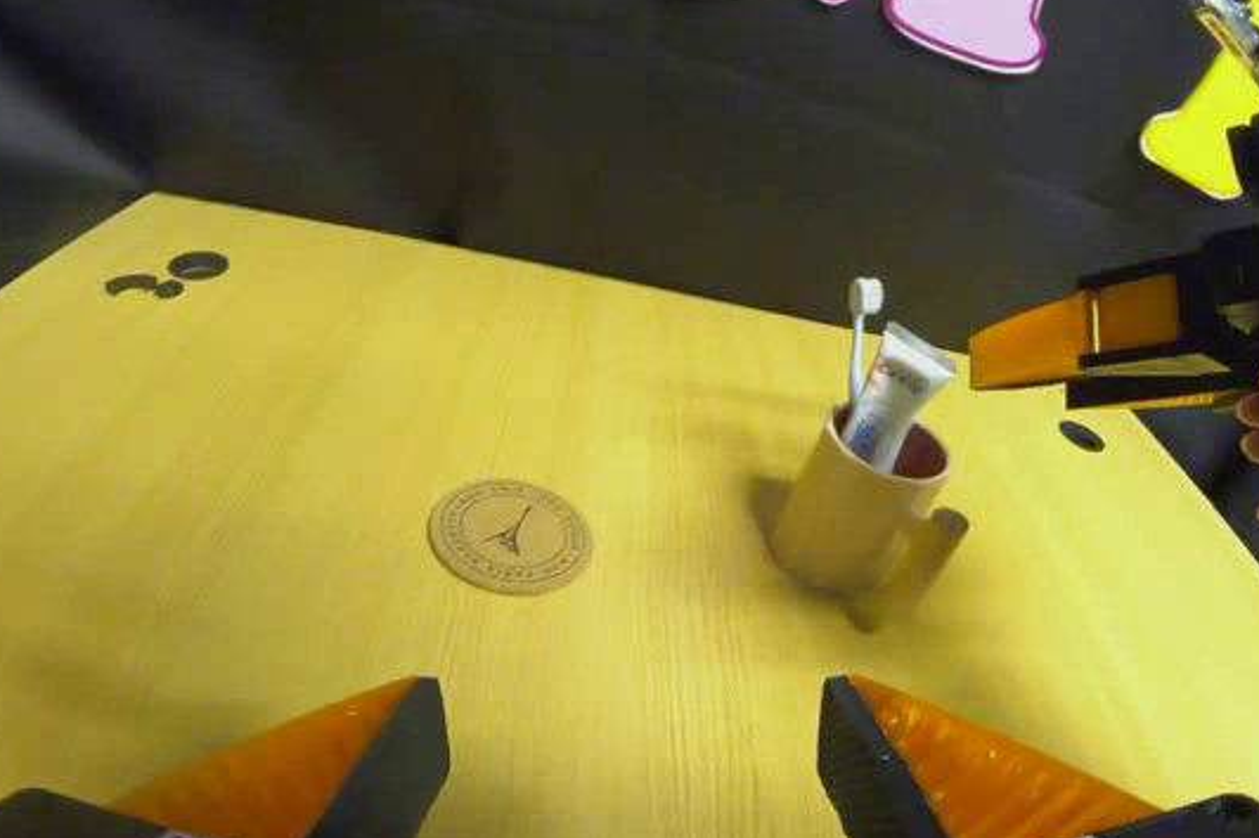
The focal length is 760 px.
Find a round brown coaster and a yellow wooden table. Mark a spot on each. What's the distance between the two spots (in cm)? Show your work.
Round brown coaster: at (509, 536), depth ~ 38.3 cm
Yellow wooden table: at (126, 555), depth ~ 29.0 cm
Difference across the image ~ 17.8 cm
Depth difference = 38.3 - 29.0 = 9.3 cm
Total distance = sqrt(difference across the image**2 + depth difference**2) = sqrt(17.8**2 + 9.3**2) = 20.1 cm
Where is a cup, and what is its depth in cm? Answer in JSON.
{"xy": [857, 519], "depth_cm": 38.3}
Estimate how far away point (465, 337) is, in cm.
54.9
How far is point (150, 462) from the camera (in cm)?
34.7
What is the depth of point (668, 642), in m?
0.344
